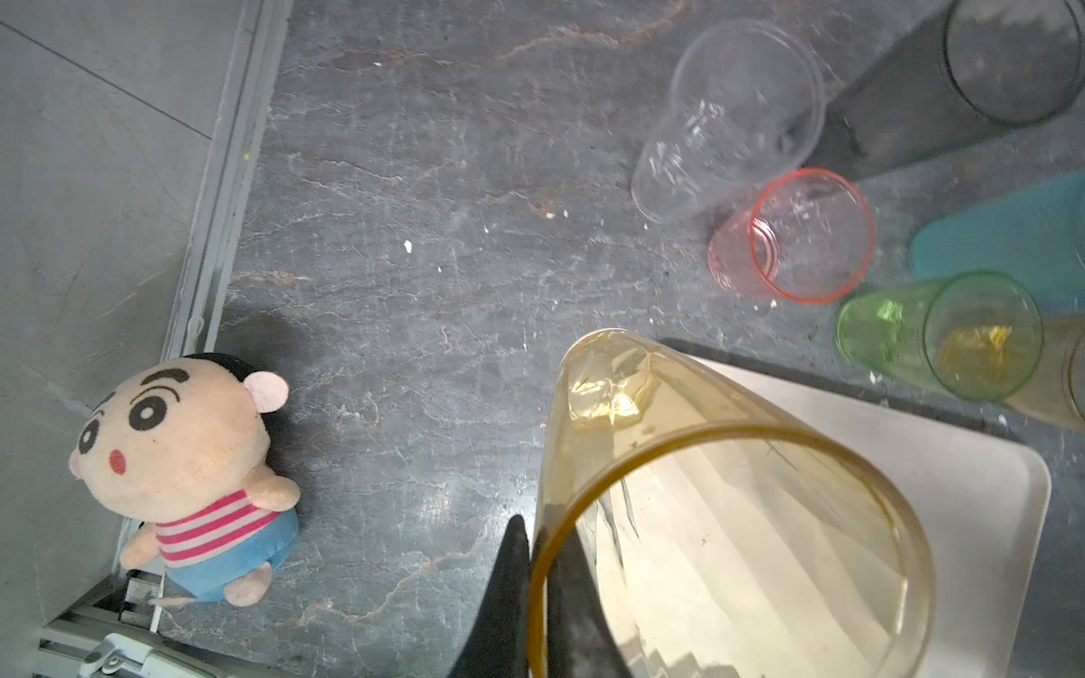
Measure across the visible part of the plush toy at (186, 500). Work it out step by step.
Actual size ≈ 16.4 cm
Edges: (171, 360), (197, 600)
Size in the image = √((197 − 171)² + (600 − 360)²) = 241 px
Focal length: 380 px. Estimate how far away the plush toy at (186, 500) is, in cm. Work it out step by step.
Distance = focal length × actual size / size in the image = 380 × 16.4 / 241 = 25.9 cm
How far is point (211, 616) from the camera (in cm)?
34.2
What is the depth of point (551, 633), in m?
0.064
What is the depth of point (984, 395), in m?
0.255
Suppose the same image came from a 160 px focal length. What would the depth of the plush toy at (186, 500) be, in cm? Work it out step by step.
Distance = focal length × actual size / size in the image = 160 × 16.4 / 241 = 10.9 cm
